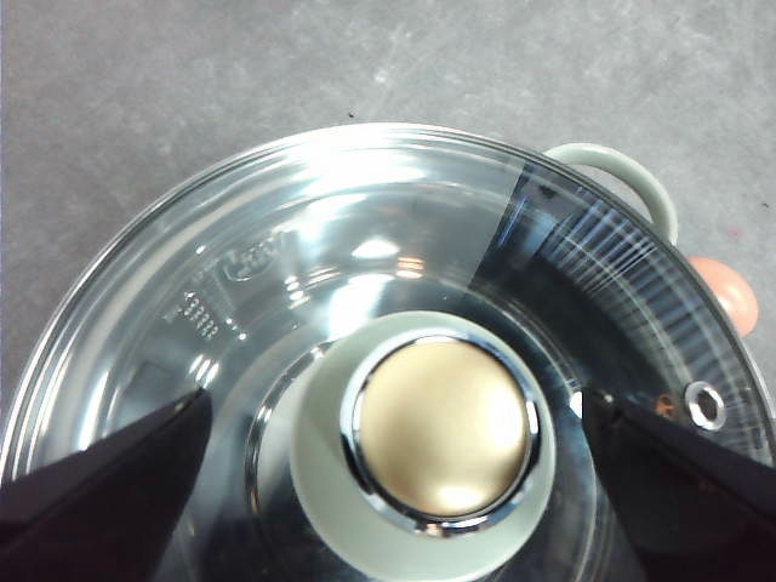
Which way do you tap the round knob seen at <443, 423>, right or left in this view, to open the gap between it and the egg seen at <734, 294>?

Left.

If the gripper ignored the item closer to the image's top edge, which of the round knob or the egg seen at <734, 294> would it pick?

The round knob.

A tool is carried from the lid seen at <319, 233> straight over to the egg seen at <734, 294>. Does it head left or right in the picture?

Right.

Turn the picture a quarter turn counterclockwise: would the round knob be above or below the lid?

Above.

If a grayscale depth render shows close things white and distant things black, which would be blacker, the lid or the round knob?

The lid.

